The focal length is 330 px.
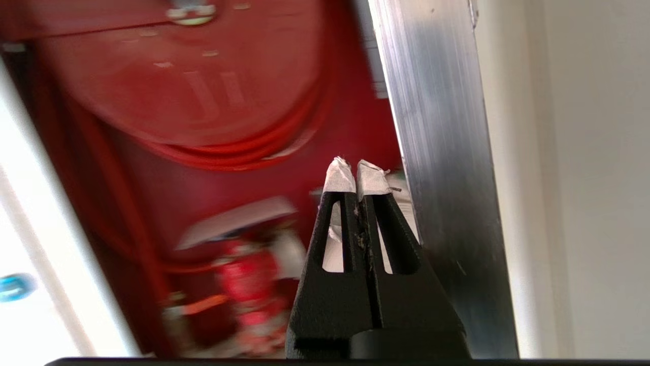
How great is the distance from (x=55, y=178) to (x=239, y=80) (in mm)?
294

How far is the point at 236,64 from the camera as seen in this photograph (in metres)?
0.519

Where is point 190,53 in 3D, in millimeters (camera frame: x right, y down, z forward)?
(-209, -201, 497)

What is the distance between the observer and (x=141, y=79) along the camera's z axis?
48.4 centimetres

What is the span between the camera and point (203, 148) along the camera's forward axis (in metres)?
0.553

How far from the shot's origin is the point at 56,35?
0.445m

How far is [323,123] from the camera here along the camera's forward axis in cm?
71.6

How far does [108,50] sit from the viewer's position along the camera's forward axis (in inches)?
18.31

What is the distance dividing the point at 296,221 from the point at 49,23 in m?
0.517

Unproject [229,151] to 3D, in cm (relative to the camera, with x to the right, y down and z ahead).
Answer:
(-17.2, -6.1, 57.7)

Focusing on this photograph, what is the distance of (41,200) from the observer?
0.595 m

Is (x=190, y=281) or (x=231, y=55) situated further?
(x=190, y=281)

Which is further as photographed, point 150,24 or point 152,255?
point 152,255

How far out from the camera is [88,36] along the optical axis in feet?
1.496

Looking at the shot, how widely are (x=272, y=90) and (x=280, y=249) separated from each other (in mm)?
296

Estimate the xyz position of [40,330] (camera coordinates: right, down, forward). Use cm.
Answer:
(-57.5, 28.4, 65.8)

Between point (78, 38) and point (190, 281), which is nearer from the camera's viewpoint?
point (78, 38)

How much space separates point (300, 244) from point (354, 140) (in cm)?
26.1

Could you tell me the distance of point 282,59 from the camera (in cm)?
53.5

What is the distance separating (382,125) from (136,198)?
0.526m

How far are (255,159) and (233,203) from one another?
0.405ft
